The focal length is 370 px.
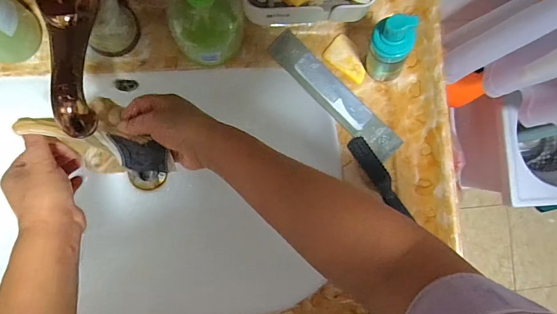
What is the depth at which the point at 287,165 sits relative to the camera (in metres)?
0.351

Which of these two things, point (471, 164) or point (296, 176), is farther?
point (471, 164)

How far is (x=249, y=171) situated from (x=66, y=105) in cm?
16.9

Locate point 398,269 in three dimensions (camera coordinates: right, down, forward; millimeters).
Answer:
(87, 82, 270)

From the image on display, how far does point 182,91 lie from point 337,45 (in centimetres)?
23.7

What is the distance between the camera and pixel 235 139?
1.221 feet

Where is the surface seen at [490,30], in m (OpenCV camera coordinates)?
(0.310, -0.185, 0.543)

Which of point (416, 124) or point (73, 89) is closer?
point (73, 89)

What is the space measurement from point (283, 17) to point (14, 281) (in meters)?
0.342

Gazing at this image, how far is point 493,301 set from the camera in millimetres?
225

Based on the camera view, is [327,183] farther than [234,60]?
No

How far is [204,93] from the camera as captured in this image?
1.851 ft

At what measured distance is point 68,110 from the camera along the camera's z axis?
0.309 meters

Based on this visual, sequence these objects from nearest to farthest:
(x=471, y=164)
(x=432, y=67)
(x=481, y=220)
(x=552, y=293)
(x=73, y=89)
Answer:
(x=73, y=89)
(x=432, y=67)
(x=471, y=164)
(x=481, y=220)
(x=552, y=293)

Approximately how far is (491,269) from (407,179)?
1.322 m

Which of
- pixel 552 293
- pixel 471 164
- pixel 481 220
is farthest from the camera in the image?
pixel 552 293

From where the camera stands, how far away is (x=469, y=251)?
1.564 m

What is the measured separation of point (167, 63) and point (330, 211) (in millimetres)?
307

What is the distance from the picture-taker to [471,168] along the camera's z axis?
44.94 inches

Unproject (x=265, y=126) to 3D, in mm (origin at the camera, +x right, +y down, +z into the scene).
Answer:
(-20, -46, 565)

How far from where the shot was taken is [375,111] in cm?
51.5

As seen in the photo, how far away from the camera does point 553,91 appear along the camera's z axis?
648 millimetres

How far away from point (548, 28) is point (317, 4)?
32.4cm
